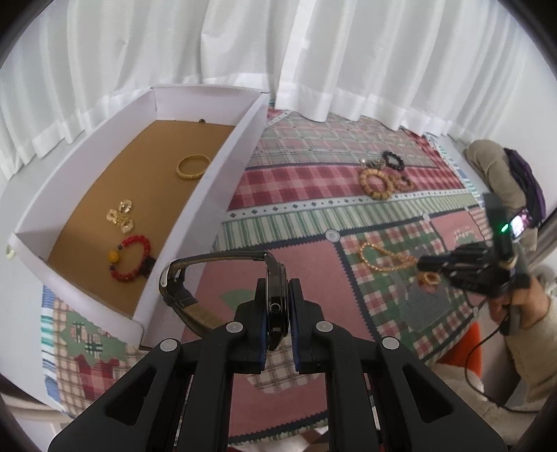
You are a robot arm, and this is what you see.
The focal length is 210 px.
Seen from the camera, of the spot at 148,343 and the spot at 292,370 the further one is the spot at 292,370.
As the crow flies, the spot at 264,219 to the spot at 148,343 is 23 centimeters.
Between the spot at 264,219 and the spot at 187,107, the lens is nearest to the spot at 264,219.
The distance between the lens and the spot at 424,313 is 26 centimeters.
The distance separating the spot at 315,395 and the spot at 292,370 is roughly 4 centimeters.
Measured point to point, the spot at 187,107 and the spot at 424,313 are 64 centimeters apart.
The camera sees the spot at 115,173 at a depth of 33 centimeters.
